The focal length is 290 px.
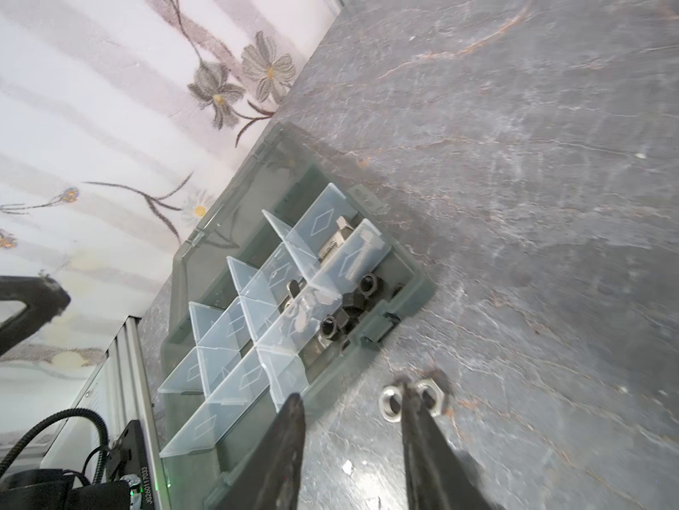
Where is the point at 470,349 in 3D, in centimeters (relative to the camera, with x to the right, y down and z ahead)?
(9.8, 6.5, 21.2)

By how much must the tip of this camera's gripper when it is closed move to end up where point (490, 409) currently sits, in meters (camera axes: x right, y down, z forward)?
(0.099, 0.050, 0.098)

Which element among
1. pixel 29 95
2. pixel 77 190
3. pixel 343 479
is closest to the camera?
pixel 343 479

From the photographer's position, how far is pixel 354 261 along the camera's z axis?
26.2 cm

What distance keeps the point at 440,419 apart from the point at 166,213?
0.554 m

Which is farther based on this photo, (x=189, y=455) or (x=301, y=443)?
(x=189, y=455)

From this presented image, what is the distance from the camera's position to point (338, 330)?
0.275 m

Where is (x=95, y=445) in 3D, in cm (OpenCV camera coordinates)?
(-38.5, 28.1, 48.3)

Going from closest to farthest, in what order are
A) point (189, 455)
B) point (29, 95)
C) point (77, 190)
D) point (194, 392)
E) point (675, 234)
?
point (675, 234)
point (189, 455)
point (194, 392)
point (29, 95)
point (77, 190)

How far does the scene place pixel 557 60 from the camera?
0.807ft

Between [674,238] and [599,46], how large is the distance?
168 mm

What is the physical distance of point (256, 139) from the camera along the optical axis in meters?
0.585

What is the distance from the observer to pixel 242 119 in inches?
21.85

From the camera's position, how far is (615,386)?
6.37 inches

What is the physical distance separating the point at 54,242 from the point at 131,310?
0.169 metres

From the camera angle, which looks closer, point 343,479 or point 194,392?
point 343,479

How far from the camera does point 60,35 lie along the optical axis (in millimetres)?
388

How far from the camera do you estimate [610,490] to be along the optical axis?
0.151 metres

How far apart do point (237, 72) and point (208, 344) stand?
0.447 m

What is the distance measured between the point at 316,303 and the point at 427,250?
111 millimetres

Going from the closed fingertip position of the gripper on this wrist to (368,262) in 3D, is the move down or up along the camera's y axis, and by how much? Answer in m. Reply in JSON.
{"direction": "up", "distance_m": 0.041}

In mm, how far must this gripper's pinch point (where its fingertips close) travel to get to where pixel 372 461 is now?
169

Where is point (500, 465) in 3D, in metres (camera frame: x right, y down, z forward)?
(0.102, 0.123, 0.182)

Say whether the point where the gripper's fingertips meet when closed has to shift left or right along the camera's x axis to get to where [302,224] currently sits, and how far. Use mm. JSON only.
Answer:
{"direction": "left", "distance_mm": 39}

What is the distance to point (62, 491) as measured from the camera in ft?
0.985

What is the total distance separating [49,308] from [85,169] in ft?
1.424

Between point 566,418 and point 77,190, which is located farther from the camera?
point 77,190
